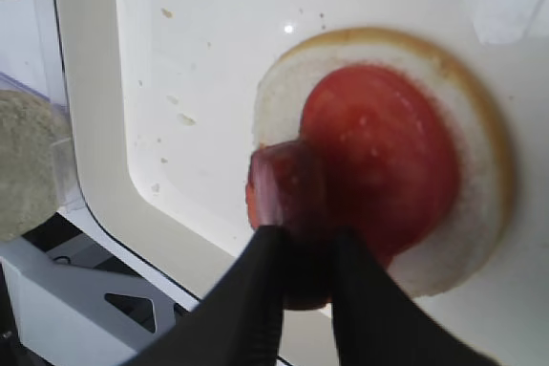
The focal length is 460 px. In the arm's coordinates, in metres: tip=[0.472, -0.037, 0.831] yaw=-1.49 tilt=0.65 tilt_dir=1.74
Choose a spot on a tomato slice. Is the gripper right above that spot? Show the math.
Tomato slice: at (381, 160)
Going straight down, the gripper lands at: (307, 263)
Offset right in the image ≈ 0.002 m
Offset up in the image ≈ 0.017 m
Image right, in the arm's axes = (cos(yaw), sin(yaw)) = (cos(-1.49), sin(-1.49)) = (0.081, -0.997)
Image up, in the arm's axes = (-sin(yaw), cos(yaw)) = (0.997, 0.081)
Move = offset right × image right + offset up × image up = 0.002 × (0.081, -0.997) + 0.017 × (0.997, 0.081) = (0.017, -0.001) m
Target = tip + move = (0.472, -0.037) + (0.017, -0.001) = (0.489, -0.038) m
Distance to move = √(0.017² + (-0.001)²) = 0.017 m
Lined up (within 0.02 m)? 0.017 < 0.02, so yes
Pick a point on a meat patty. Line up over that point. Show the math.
Meat patty: at (287, 183)
Going straight down, the gripper lands at: (307, 263)
Offset right in the image ≈ -0.006 m
Offset up in the image ≈ 0.022 m
Image right, in the arm's axes = (cos(yaw), sin(yaw)) = (cos(-1.49), sin(-1.49)) = (0.081, -0.997)
Image up, in the arm's axes = (-sin(yaw), cos(yaw)) = (0.997, 0.081)
Move = offset right × image right + offset up × image up = -0.006 × (0.081, -0.997) + 0.022 × (0.997, 0.081) = (0.021, 0.008) m
Target = tip + move = (0.472, -0.037) + (0.021, 0.008) = (0.493, -0.029) m
Distance to move = √(0.021² + 0.008²) = 0.022 m
Lined up before the move (within 0.02 m)? 0.022 ≥ 0.02, so no
